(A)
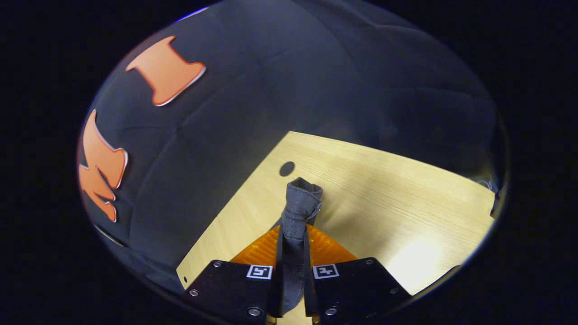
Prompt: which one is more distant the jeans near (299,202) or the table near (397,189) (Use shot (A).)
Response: The table.

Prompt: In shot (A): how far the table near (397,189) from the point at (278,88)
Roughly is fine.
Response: 47 centimeters.

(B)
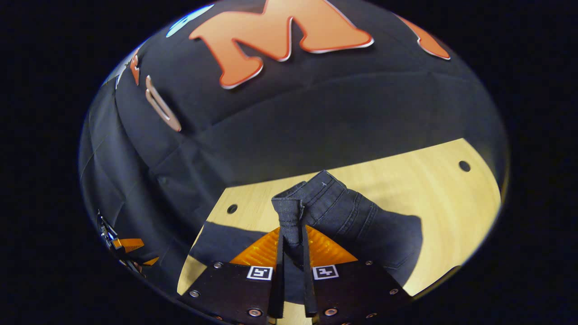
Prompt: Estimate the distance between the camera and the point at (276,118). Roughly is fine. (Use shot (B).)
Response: 34 centimeters.

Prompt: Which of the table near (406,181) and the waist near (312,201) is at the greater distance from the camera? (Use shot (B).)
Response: The table.

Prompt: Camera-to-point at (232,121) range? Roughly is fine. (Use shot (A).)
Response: 39 centimeters.

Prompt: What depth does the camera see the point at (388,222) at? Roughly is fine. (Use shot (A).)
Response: 18 centimeters.

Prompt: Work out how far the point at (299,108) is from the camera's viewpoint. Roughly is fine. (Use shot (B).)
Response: 32 centimeters.

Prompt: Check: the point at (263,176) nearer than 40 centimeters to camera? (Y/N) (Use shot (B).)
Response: N.

